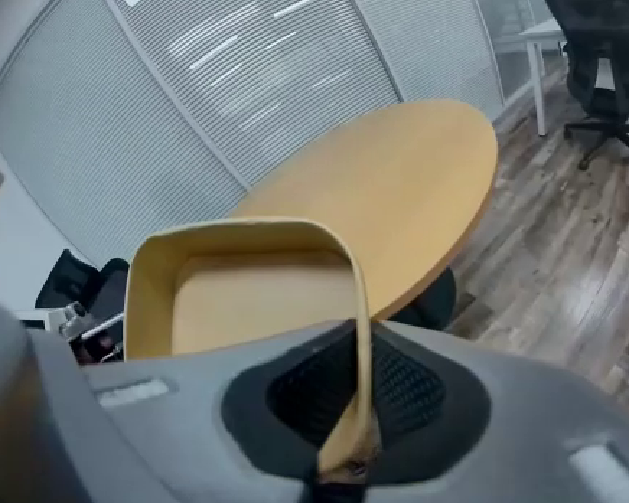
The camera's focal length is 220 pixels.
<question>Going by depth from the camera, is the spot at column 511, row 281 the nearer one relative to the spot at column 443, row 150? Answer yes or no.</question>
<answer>no</answer>
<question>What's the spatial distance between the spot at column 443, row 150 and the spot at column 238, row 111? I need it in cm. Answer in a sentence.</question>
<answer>The spot at column 443, row 150 and the spot at column 238, row 111 are 109.0 cm apart.</answer>
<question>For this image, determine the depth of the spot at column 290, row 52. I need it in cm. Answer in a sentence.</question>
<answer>Measured from the camera, the spot at column 290, row 52 is 91.0 cm away.</answer>
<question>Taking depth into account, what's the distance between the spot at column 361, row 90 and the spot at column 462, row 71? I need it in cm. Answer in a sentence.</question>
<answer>The direct distance between the spot at column 361, row 90 and the spot at column 462, row 71 works out to 98.7 cm.</answer>
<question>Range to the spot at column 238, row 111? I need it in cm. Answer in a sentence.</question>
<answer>The distance from the camera to the spot at column 238, row 111 is 102.1 cm.</answer>
